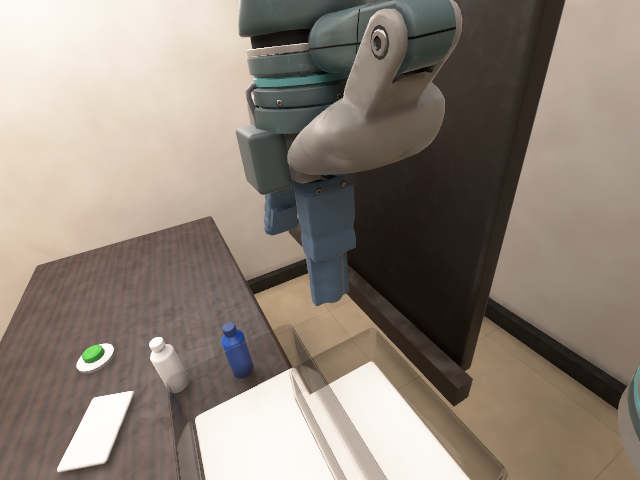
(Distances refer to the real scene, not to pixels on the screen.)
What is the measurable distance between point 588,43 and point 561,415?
4.487ft

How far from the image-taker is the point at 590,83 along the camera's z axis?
1.04 metres

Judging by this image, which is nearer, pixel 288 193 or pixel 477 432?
pixel 288 193

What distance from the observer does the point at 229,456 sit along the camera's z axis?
0.49 metres

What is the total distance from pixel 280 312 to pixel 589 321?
1.48 meters

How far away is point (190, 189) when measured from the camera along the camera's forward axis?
1.62 metres

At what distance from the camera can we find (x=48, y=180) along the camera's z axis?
4.370 feet

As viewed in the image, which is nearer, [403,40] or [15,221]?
[403,40]

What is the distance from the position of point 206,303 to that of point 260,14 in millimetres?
801

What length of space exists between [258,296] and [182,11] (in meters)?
1.52

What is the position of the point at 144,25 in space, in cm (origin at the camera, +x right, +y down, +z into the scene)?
(-71.1, -87.0, 126.2)

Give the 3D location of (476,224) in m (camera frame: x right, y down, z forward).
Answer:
(0.247, -0.024, 0.491)

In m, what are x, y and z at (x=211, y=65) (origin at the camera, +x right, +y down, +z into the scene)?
(-0.498, -0.801, 1.430)

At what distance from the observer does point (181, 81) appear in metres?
1.40

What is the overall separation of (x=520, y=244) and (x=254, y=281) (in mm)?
1494

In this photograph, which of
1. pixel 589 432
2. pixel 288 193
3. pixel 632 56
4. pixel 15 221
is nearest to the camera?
pixel 288 193

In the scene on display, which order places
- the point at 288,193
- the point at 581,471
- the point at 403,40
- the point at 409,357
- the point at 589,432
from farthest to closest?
1. the point at 589,432
2. the point at 581,471
3. the point at 409,357
4. the point at 288,193
5. the point at 403,40

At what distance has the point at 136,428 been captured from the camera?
56.9cm

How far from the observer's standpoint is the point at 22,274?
1.44 m

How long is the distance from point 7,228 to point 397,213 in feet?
5.41

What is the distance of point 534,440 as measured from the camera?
46.60 inches

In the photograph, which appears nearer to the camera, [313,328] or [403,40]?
[403,40]

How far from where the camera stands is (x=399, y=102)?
127 mm
